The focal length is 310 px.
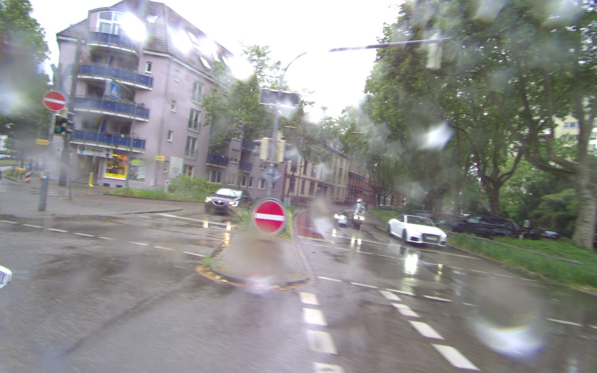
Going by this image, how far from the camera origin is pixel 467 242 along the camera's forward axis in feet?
50.1

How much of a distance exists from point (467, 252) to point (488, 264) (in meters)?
2.92

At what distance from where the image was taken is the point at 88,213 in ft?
34.1

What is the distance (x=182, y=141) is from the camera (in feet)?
98.4

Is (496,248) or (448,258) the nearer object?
(448,258)

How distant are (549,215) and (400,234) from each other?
37.8 m

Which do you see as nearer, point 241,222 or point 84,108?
point 241,222

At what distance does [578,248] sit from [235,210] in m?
15.5

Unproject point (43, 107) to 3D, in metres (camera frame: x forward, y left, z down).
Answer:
(9.39, 7.83, -2.56)

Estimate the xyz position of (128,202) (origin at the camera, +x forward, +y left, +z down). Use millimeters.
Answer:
(16562, 9252, 381)

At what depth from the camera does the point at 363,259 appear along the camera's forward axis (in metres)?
8.97

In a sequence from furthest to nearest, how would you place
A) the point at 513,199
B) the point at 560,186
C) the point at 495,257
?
the point at 513,199, the point at 560,186, the point at 495,257

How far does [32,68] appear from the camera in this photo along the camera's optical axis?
9.18 m

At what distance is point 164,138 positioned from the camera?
2823 centimetres

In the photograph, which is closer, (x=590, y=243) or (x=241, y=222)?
(x=241, y=222)

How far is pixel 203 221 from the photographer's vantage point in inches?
475

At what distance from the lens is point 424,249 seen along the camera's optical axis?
44.4 ft

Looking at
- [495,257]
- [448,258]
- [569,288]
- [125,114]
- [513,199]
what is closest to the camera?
[569,288]

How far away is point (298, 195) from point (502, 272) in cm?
818

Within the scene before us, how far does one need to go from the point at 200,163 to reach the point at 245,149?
7.19 m

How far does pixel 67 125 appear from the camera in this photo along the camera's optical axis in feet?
32.6

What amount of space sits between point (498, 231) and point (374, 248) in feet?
38.5

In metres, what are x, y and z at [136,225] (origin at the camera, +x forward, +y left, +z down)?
(9.36, 4.99, 0.89)
